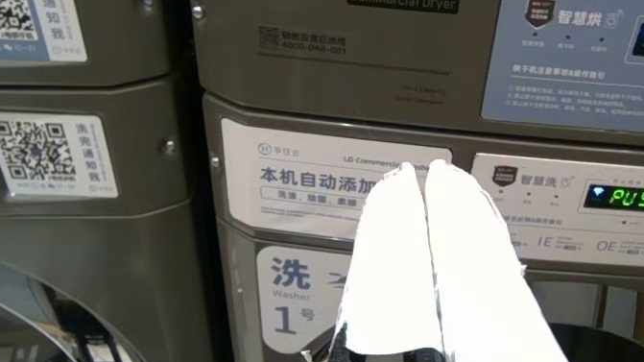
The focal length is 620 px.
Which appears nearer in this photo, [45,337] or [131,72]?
[131,72]

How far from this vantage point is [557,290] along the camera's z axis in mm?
562

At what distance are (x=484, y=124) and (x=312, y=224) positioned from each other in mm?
178

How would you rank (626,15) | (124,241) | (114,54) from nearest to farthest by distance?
(626,15) → (114,54) → (124,241)

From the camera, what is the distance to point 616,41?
1.371ft

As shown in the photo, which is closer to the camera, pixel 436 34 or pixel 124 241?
pixel 436 34

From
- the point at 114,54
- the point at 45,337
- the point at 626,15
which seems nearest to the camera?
the point at 626,15

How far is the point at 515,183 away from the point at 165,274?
1.216 feet

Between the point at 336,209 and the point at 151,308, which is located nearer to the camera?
the point at 336,209

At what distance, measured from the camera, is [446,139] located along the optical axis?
1.585 feet

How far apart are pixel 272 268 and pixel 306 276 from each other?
1.32 inches

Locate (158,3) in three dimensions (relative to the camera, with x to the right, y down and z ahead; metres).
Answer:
(-0.128, -0.141, 0.514)

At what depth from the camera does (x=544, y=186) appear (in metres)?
0.494

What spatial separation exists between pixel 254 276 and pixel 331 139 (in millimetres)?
180

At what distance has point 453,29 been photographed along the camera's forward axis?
43.3cm

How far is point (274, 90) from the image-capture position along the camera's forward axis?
1.603 ft

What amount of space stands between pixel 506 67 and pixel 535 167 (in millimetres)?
91

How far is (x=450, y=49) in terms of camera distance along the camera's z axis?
1.449 ft

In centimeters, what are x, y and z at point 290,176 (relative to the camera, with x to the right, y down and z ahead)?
(-2.5, -0.4, 53.2)

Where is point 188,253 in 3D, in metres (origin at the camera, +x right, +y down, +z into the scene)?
(-0.137, 0.075, 0.659)

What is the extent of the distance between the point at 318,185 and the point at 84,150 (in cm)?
20.9

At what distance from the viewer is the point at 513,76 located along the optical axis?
444 mm

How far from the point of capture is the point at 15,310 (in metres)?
0.686
